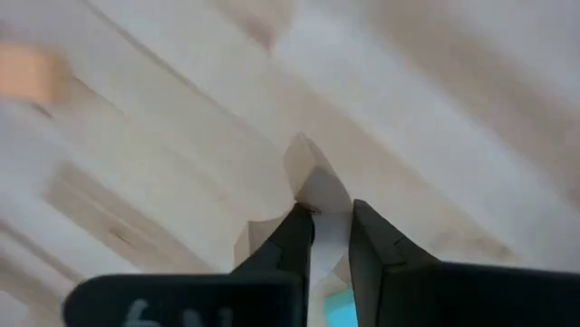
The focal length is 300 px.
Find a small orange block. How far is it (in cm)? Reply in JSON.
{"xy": [31, 66], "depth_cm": 17.5}
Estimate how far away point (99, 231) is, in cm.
21.1
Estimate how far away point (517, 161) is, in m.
0.18
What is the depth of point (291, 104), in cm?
18.4
